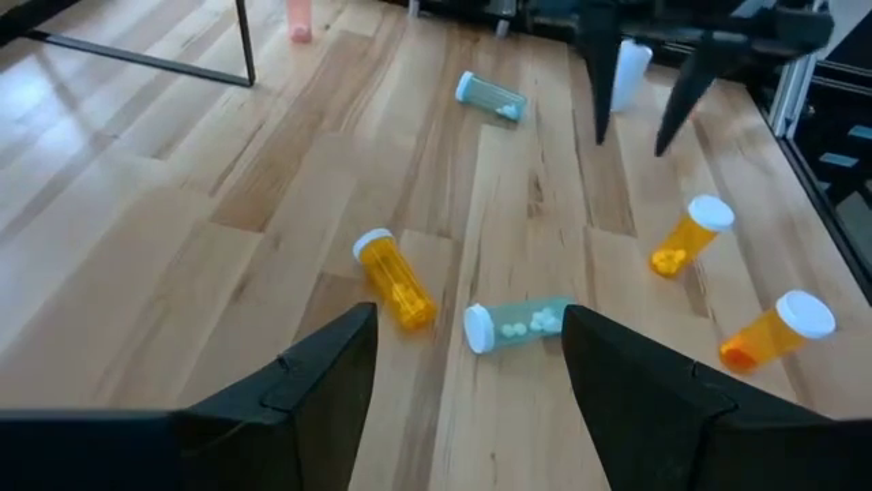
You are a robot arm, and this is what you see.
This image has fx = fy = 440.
If the orange bottle at pixel (379, 258) is struck on the side facing away from the white cap at pixel (807, 315), which way does it get knocked from the camera's view, right or left?
right

Looking from the camera, should the label 'the white cap at pixel (807, 315) is on the left of the orange bottle at pixel (379, 258)' be rejected?
yes

